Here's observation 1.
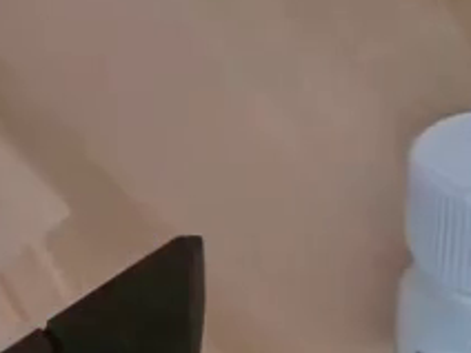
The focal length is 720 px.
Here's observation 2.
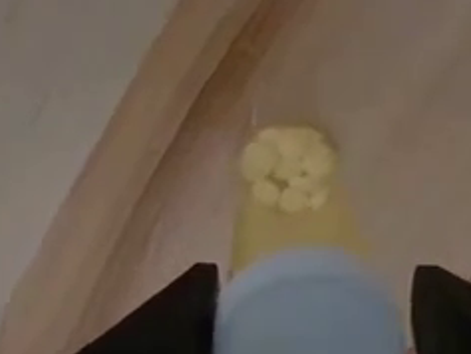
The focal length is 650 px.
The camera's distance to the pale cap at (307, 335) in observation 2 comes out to 86 millimeters.
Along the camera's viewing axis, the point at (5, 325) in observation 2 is 162 millimeters out.
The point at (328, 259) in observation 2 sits 85 millimeters from the camera.
